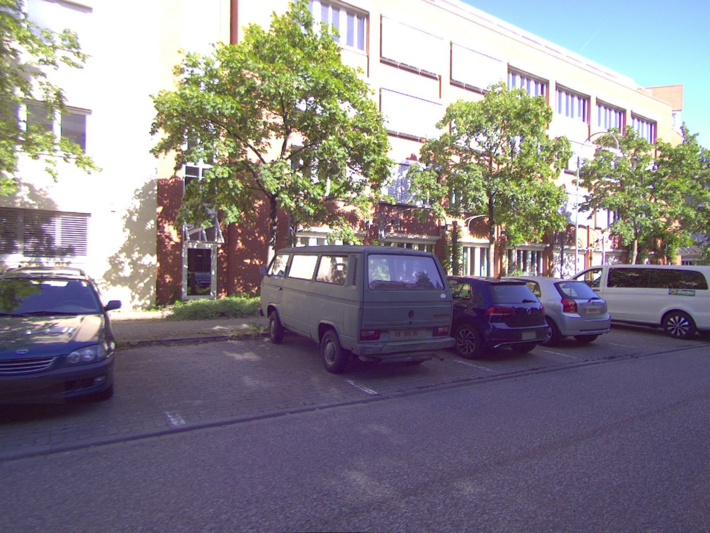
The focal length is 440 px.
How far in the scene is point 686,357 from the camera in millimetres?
8662

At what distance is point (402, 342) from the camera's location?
6369mm

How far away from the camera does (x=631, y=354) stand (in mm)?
8913

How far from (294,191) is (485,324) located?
6.56m

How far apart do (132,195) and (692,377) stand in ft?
52.2

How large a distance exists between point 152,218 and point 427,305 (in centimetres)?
1242

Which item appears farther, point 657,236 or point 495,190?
point 657,236

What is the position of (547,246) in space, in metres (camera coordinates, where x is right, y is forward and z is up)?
(12.24, 28.55, 1.22)

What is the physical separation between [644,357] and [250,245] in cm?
1350

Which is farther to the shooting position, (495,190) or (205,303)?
(495,190)

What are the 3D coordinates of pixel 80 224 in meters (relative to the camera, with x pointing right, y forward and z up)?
(-9.33, 14.37, 1.37)

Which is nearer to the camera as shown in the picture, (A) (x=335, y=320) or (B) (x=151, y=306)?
(A) (x=335, y=320)

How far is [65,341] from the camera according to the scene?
441cm

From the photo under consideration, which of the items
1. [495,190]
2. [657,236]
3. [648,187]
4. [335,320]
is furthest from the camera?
[657,236]

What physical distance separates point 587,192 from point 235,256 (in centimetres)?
2037

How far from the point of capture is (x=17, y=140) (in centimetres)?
1130

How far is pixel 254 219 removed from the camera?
17681 millimetres

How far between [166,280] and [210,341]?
913 cm

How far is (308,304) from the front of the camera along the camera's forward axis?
724cm

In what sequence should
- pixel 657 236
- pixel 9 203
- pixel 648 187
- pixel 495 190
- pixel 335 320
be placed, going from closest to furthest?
pixel 335 320 < pixel 9 203 < pixel 495 190 < pixel 648 187 < pixel 657 236

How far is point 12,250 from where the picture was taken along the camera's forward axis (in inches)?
525

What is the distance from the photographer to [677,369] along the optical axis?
24.9 feet

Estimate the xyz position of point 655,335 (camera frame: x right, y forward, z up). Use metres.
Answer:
(7.61, 11.51, -1.69)
